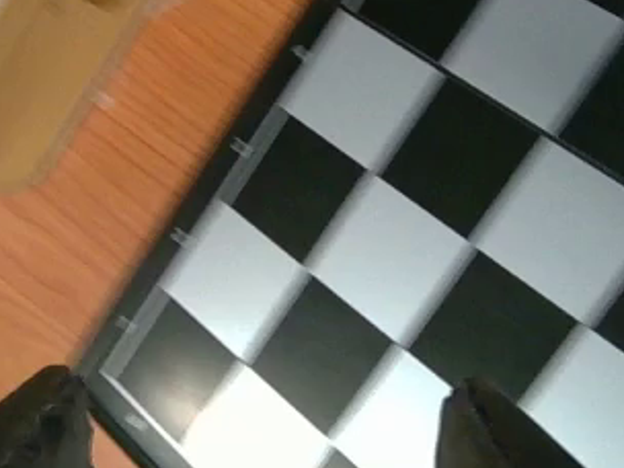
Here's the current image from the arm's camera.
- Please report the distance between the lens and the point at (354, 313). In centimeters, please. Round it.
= 22
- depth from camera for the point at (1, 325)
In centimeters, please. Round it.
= 28
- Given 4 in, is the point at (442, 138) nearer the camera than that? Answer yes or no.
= No
